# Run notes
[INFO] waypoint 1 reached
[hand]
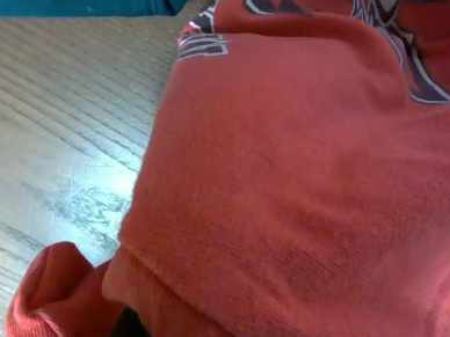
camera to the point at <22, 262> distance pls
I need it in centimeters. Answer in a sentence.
Looking through the camera, the point at <22, 262> is about 23.8 cm away.
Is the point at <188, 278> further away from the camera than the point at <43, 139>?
nope
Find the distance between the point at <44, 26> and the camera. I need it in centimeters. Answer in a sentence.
From the viewpoint of this photo, the point at <44, 26> is 20.4 cm away.
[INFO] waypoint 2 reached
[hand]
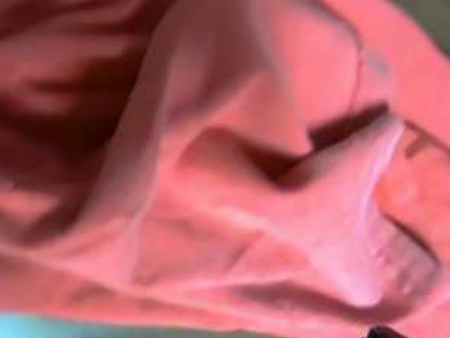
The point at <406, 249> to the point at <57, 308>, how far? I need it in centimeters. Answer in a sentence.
distance from the point at <406, 249> to the point at <57, 308> is roughly 18.5 cm
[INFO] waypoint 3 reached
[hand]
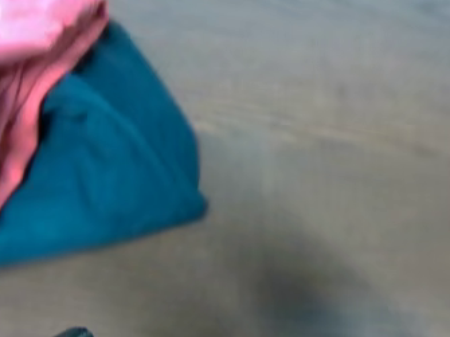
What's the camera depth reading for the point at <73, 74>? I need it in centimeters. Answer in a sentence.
In this image, the depth of the point at <73, 74> is roughly 33.5 cm.
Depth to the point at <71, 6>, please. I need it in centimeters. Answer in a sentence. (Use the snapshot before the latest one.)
The point at <71, 6> appears at a camera distance of 17.5 cm.
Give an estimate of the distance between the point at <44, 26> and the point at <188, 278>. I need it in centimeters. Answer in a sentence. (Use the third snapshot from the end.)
Going straight from the point at <44, 26> to the point at <188, 278> covers 19.0 cm.
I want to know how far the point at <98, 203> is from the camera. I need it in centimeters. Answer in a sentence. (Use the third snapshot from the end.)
The camera is separated from the point at <98, 203> by 23.2 cm.
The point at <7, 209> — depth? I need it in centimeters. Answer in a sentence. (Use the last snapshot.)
The photo places the point at <7, 209> at a depth of 27.2 cm.
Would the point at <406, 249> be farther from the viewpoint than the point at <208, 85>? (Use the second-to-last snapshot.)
yep
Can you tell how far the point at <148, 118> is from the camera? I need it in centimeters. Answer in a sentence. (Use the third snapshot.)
Seen from the camera, the point at <148, 118> lies at a depth of 33.8 cm.
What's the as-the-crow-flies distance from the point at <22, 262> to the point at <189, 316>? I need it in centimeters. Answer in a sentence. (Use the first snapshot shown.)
Between the point at <22, 262> and the point at <189, 316>, the distance is 21.6 cm.
